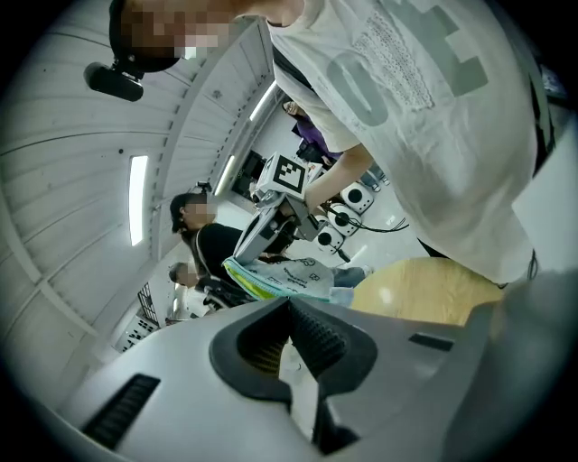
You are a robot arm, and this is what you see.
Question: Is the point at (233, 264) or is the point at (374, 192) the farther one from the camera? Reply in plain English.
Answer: Between the point at (233, 264) and the point at (374, 192), the greater distance from the camera belongs to the point at (374, 192).

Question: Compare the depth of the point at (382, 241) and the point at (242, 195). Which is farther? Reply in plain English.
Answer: When the point at (382, 241) and the point at (242, 195) are compared by camera distance, the farther is the point at (242, 195).

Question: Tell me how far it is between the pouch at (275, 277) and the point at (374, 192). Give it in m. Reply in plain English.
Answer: A straight line from the pouch at (275, 277) to the point at (374, 192) would be 2.11 m long.

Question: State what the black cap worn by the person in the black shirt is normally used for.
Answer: It is normally worn on the head to shade the face and eyes from light.

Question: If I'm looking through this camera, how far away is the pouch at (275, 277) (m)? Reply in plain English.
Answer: Looking through the camera, the pouch at (275, 277) is about 0.21 m away.

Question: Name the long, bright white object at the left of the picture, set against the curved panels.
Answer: a ceiling light

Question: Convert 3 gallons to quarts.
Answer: 3 gallons is equal to 12 quarts.

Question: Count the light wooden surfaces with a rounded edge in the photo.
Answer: There is one light wooden surface with a rounded edge.

